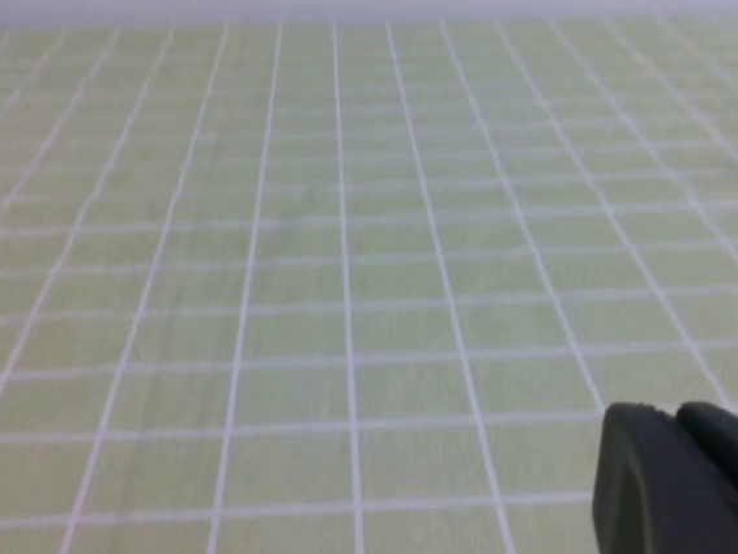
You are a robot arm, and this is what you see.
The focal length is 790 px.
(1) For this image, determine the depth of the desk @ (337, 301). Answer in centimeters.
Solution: 37.9 centimeters
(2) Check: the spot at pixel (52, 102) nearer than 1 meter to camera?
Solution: yes
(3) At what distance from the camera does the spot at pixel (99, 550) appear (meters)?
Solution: 0.262 meters
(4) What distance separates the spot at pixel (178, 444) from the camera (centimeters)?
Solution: 30.2 centimeters
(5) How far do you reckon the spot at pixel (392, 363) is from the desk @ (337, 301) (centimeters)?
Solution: 5.4 centimeters
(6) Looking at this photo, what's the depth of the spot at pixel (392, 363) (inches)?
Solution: 13.4 inches
